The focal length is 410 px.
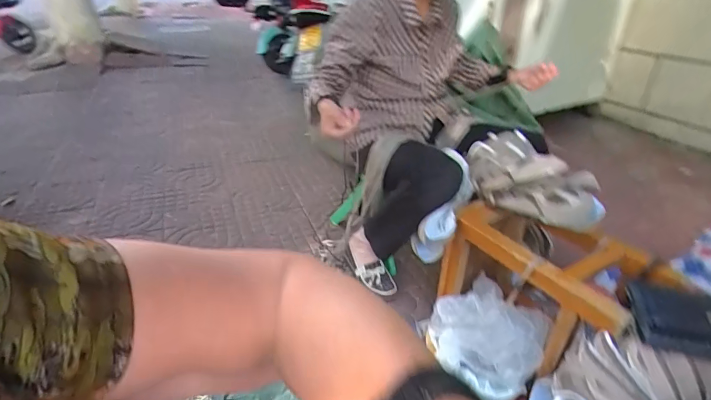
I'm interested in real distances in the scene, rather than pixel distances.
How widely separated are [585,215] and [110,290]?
811 mm

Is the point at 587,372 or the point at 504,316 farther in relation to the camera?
the point at 504,316

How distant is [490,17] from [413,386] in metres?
1.670

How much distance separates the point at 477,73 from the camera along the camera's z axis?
1250mm

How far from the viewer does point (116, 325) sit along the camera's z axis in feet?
0.610

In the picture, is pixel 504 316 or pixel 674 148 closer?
pixel 504 316

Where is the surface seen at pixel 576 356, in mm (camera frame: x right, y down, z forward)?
(367, 260, 681)

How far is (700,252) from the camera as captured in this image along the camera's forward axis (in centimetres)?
118.6

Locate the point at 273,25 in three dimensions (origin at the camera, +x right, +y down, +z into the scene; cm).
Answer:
(-52.2, -111.3, 261.5)

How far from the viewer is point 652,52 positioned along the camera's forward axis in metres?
1.731

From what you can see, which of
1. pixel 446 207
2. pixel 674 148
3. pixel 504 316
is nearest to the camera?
pixel 504 316

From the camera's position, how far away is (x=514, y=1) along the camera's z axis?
5.080ft

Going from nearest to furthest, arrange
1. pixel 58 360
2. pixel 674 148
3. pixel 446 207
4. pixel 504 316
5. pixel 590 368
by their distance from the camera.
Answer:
pixel 58 360 < pixel 590 368 < pixel 504 316 < pixel 446 207 < pixel 674 148

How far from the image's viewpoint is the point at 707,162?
166.5 centimetres

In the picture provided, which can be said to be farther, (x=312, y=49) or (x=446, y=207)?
(x=312, y=49)

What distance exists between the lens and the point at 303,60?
2.151 meters

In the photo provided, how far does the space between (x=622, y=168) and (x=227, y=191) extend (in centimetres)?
157.6

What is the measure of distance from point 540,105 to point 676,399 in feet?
5.261

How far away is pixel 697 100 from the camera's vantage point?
1.729m

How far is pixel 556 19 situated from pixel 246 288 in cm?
185.3

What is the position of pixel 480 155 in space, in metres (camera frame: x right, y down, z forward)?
(0.274, -0.099, 0.904)

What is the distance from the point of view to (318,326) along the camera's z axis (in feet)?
0.715

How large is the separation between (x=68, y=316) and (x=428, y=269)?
1.051 m
